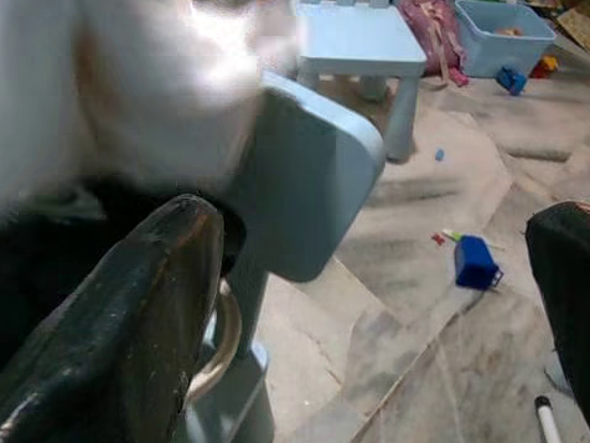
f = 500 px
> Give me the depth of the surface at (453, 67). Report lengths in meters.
I'd say 1.566 m.
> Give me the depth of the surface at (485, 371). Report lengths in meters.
I'd say 0.970 m.
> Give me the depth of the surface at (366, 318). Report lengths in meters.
I'd say 1.012 m.
